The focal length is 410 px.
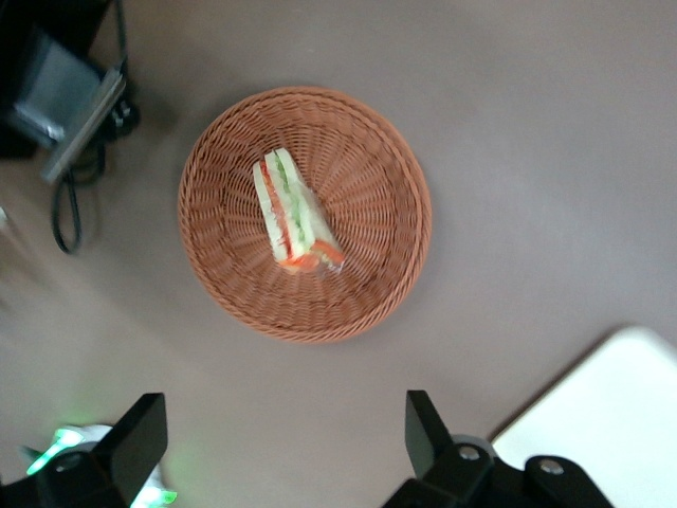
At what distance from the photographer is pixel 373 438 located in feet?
1.923

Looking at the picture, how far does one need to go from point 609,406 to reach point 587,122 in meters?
0.362

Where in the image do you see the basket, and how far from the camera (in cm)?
[376, 159], 48.4 cm

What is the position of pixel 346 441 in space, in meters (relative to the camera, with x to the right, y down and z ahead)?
(0.007, 0.264, 0.593)

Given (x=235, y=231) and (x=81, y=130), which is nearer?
(x=81, y=130)

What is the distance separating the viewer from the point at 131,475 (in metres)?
0.119

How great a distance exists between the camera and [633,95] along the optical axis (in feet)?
1.448

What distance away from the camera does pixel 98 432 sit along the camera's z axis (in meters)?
0.641

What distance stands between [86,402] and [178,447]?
160mm

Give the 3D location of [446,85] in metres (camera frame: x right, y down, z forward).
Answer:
(0.119, -0.196, 0.461)

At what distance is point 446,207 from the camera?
494 millimetres

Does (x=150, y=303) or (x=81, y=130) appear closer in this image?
(x=81, y=130)

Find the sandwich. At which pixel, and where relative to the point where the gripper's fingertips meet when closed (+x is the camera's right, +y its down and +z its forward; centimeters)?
(294,213), offset (-4.0, -10.4, 29.1)

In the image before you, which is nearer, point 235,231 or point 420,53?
point 420,53

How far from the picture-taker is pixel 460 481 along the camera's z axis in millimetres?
94

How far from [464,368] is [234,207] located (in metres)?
0.367

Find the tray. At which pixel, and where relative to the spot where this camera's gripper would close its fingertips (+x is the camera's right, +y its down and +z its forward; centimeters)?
[604, 424], offset (36.0, 16.6, 37.5)

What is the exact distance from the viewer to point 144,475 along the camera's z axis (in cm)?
12.8

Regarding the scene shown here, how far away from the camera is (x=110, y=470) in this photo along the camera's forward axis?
10.9cm

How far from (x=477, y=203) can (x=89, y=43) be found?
0.496 metres
